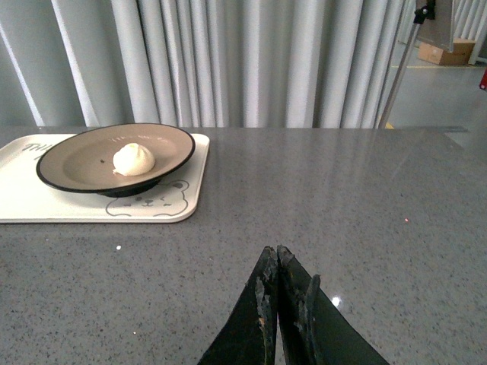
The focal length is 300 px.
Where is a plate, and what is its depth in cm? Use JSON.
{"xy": [77, 165], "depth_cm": 45.6}
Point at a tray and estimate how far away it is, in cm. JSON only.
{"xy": [27, 201], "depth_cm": 42.9}
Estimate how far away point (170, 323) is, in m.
0.272
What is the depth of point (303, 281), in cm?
7.9
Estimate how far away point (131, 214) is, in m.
0.403
